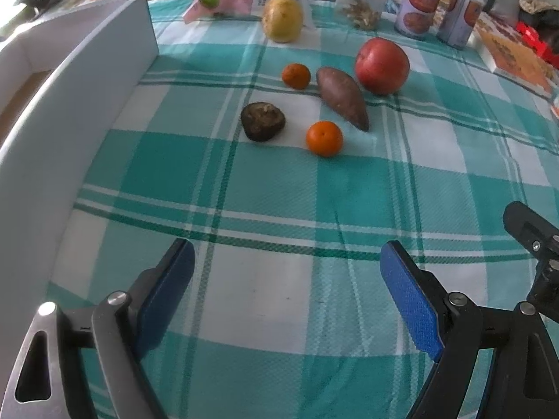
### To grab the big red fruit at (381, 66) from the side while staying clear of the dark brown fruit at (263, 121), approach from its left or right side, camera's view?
right

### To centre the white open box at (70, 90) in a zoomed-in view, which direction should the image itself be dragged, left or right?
right

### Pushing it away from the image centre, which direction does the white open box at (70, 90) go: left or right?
left

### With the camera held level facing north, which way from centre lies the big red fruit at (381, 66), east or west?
east

